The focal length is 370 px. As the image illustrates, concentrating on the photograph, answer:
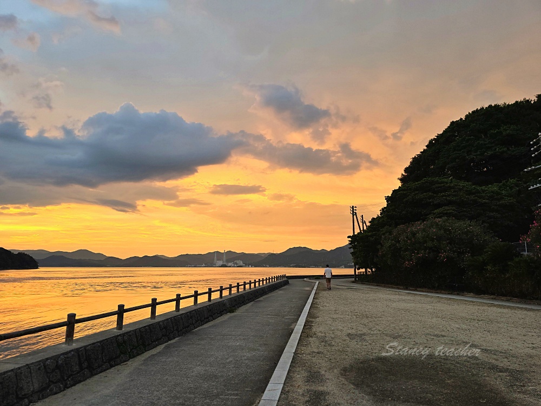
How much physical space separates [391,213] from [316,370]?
119 feet

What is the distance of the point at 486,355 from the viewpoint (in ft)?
26.8

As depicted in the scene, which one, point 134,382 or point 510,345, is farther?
point 510,345

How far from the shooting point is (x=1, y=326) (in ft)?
86.5

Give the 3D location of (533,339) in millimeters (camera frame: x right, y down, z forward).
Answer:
(7099, 3692, 9906)

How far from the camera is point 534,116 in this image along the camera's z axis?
173 ft

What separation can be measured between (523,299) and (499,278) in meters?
2.29

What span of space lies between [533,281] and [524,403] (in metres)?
16.1

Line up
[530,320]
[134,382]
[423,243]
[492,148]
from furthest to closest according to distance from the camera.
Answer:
[492,148] > [423,243] > [530,320] > [134,382]

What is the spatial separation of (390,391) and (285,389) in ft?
5.59

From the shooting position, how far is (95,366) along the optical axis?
280 inches

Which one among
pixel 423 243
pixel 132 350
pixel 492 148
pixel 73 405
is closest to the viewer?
pixel 73 405

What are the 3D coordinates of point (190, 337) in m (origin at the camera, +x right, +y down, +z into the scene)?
(-2.36, 3.97, 10.83)

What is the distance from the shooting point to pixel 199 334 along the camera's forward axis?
11320 millimetres

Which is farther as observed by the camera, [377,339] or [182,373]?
[377,339]

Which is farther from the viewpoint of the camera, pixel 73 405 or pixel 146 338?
pixel 146 338

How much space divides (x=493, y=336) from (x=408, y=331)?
223 cm

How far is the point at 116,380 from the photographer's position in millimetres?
6750

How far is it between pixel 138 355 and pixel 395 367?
5.75 meters

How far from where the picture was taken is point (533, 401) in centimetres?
550

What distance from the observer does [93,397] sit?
19.3 feet

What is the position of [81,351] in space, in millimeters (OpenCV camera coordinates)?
(-3520, 2765, 6824)

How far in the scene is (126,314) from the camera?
32.5 m
